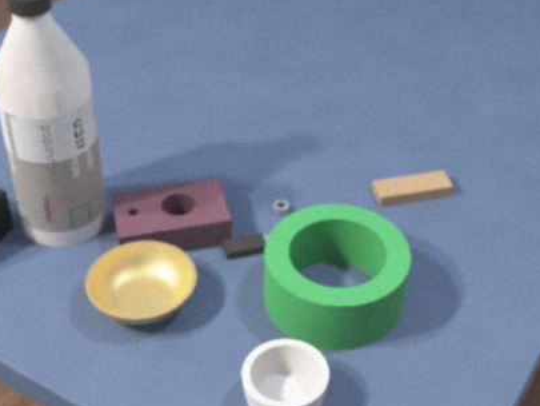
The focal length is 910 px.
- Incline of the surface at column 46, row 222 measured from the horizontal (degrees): 90 deg
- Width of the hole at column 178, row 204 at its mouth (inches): 1 in
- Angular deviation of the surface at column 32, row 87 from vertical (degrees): 27 deg
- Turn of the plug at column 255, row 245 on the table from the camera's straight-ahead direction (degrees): 73 deg
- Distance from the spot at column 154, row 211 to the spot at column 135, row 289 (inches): 3 in
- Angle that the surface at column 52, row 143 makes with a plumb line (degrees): 0 deg
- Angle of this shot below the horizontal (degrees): 41 deg
